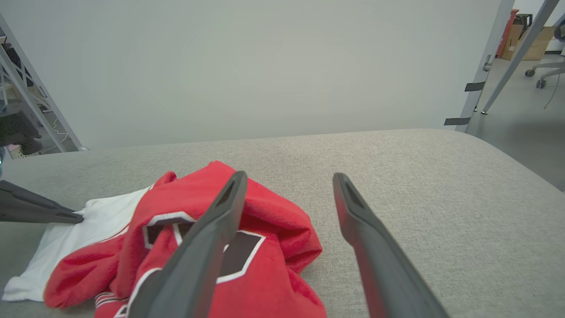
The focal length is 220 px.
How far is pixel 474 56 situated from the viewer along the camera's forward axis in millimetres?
481

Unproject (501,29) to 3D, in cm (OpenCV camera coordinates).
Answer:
(48.3, -28.3, 44.5)

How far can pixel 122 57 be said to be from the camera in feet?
1.768

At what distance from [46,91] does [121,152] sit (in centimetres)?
48.6

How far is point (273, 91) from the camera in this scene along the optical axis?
0.563 metres

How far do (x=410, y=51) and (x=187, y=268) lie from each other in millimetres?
600

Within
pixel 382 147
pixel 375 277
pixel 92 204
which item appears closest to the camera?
pixel 375 277

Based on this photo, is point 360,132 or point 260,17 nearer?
point 360,132

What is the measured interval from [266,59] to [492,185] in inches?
18.89

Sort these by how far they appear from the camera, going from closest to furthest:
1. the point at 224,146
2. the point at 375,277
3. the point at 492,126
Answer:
1. the point at 375,277
2. the point at 224,146
3. the point at 492,126

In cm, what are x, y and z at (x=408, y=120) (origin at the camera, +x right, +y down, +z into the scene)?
(34.4, -10.3, 58.2)

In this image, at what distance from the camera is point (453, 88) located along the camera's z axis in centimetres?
52.7

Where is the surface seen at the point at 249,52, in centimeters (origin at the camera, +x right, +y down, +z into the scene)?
(-7.8, -25.1, 51.3)

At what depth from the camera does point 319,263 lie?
18.6 cm

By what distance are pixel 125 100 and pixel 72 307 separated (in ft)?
1.955

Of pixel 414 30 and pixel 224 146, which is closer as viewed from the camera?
pixel 224 146

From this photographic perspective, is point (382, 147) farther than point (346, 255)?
Yes

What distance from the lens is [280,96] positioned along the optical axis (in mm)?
570

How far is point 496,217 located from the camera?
0.216 m

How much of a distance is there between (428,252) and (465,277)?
29mm

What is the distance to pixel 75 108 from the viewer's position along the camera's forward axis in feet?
2.095

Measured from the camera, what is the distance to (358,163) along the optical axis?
0.310 meters

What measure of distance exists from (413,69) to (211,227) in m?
0.599
